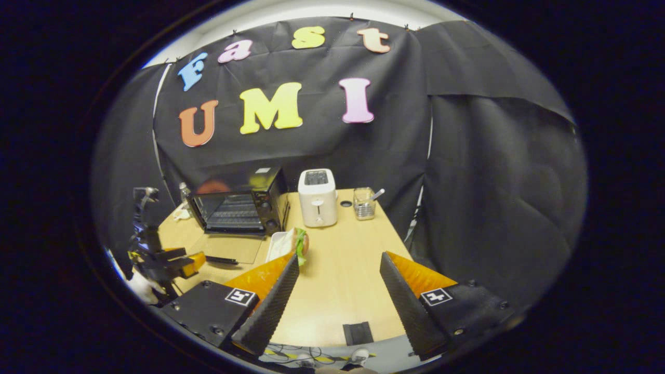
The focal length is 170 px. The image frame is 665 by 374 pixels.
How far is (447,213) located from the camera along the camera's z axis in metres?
0.748

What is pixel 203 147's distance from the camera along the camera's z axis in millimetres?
770

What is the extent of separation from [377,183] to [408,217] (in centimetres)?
38.6

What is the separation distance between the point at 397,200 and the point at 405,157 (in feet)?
1.039

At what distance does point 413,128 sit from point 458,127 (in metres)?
0.279

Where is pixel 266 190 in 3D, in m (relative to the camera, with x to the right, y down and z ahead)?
(-0.201, -0.001, 0.456)

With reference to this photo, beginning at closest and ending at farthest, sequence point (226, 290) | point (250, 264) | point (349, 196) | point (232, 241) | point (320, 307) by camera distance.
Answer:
point (226, 290)
point (320, 307)
point (250, 264)
point (232, 241)
point (349, 196)

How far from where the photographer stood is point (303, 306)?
11.73 inches

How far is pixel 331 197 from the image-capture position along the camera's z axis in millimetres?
540

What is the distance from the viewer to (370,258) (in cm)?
43.3

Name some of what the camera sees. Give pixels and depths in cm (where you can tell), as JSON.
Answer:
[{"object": "open oven", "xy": [239, 205], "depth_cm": 60.6}, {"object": "toaster", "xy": [318, 198], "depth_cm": 52.6}, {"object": "sandwich dish", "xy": [288, 244]}]

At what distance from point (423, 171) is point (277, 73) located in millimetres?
1080

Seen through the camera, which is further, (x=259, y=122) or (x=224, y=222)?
(x=259, y=122)

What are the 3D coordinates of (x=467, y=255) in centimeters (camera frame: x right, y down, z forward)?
(65.2, 36.1, 56.5)

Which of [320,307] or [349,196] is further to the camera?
[349,196]

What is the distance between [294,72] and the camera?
65.6 centimetres

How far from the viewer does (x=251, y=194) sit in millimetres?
454

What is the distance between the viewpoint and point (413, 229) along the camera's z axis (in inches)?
43.18
